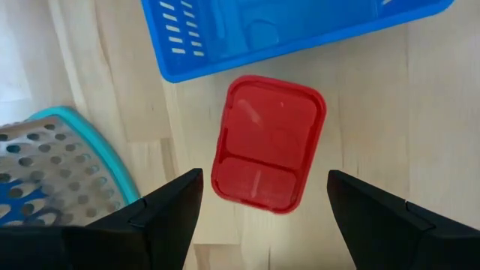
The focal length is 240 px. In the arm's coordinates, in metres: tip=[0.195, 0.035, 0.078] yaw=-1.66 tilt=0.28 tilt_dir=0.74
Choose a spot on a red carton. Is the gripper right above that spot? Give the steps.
Red carton: pixel (268, 142)
Spot straight below the gripper: (267, 173)
Gap right in the picture ≈ 0.001 m
Gap up in the picture ≈ 0.016 m
Picture right, in the arm's axes = (cos(yaw), sin(yaw)) = (cos(-1.66), sin(-1.66)) = (-0.089, -0.996)
Picture up, in the arm's axes = (-sin(yaw), cos(yaw)) = (0.996, -0.089)
Move = gap right * picture right + gap up * picture up = 0.001 * (-0.089, -0.996) + 0.016 * (0.996, -0.089) = (0.016, -0.002) m
Goal = tip + move = (0.195, 0.035) + (0.016, -0.002) = (0.211, 0.033) m
Distance to move = sqrt(0.016^2 + (-0.002)^2) = 0.016 m
Lined up (within 0.02 m)? 0.016 < 0.02, so yes
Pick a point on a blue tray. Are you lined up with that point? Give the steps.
Blue tray: pixel (300, 30)
Spot straight below the gripper: (267, 173)
Gap right in the picture ≈ 0.015 m
Gap up in the picture ≈ 0.086 m
Picture right, in the arm's axes = (cos(yaw), sin(yaw)) = (cos(-1.66), sin(-1.66)) = (-0.089, -0.996)
Picture up, in the arm's axes = (-sin(yaw), cos(yaw)) = (0.996, -0.089)
Move = gap right * picture right + gap up * picture up = 0.015 * (-0.089, -0.996) + 0.086 * (0.996, -0.089) = (0.084, -0.023) m
Goal = tip + move = (0.195, 0.035) + (0.084, -0.023) = (0.279, 0.012) m
Distance to move = sqrt(0.084^2 + (-0.023)^2) = 0.087 m
Lined up (within 0.02 m)? 0.087 >= 0.02, so no
